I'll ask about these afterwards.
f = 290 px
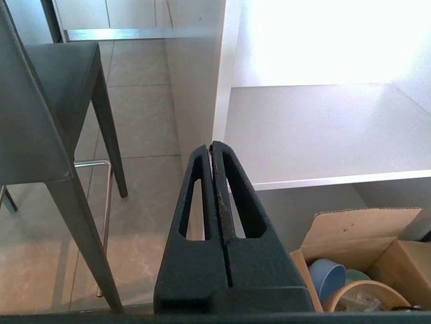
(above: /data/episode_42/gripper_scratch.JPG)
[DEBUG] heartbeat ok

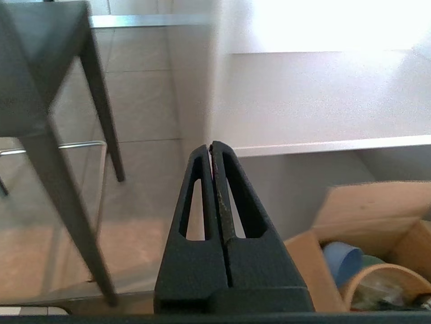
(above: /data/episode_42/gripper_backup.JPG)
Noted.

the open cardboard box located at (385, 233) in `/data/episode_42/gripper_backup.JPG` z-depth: 68.2 centimetres
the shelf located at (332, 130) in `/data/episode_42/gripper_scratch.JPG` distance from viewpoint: 63.2 centimetres
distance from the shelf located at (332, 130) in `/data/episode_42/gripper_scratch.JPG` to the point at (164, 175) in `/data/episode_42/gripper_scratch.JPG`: 67.5 centimetres
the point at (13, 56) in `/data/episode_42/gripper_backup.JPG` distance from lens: 27.9 centimetres
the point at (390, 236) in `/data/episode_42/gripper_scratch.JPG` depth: 71.9 centimetres
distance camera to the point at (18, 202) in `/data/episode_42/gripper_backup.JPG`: 86.7 centimetres
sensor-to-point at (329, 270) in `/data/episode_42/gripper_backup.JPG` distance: 56.1 centimetres
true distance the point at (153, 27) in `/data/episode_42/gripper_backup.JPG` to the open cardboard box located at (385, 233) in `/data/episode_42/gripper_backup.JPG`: 185.2 centimetres
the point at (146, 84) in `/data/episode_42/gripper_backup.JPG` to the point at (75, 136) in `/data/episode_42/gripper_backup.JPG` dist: 48.0 centimetres
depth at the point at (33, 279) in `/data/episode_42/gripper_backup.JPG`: 70.7 centimetres
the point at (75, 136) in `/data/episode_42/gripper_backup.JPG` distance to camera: 112.3 centimetres
